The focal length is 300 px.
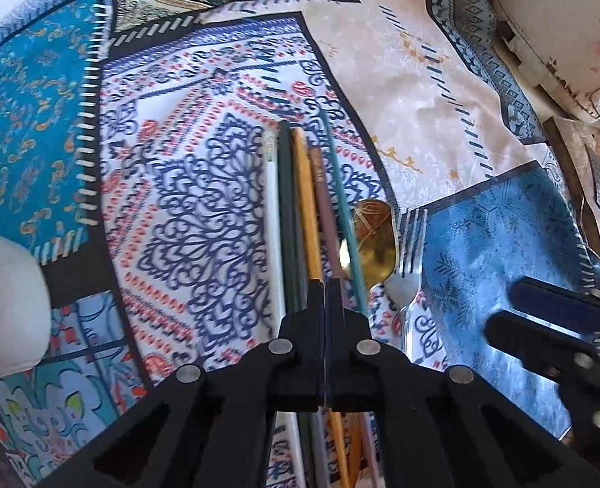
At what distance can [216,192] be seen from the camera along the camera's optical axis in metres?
0.163

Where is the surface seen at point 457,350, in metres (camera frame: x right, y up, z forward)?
(0.102, -0.074, 0.167)

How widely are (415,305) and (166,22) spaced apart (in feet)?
0.958

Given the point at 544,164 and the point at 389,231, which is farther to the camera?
the point at 544,164

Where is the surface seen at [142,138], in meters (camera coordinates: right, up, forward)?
(-0.102, 0.064, 0.162)

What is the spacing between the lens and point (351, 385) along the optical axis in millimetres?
73

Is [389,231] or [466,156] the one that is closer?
[389,231]

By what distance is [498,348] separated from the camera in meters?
0.097

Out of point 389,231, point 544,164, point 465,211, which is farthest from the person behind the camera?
point 544,164

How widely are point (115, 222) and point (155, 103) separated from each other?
0.084m

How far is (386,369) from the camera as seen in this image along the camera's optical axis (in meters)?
0.073

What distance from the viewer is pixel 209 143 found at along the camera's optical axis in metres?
0.168

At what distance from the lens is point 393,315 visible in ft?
0.544

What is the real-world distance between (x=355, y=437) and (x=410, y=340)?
6.9cm

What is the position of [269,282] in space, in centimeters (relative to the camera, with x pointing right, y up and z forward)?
(-1.6, -2.0, 15.7)

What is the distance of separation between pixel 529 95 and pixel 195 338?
41.4 centimetres

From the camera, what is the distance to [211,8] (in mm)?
190

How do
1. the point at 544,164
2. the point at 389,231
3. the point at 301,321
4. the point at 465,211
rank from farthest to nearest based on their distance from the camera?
the point at 544,164, the point at 465,211, the point at 389,231, the point at 301,321

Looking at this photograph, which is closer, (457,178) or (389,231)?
(389,231)

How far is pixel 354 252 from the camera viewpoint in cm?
15.9

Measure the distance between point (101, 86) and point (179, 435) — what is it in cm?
22.7

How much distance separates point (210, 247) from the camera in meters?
0.156

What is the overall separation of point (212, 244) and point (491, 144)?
233 millimetres
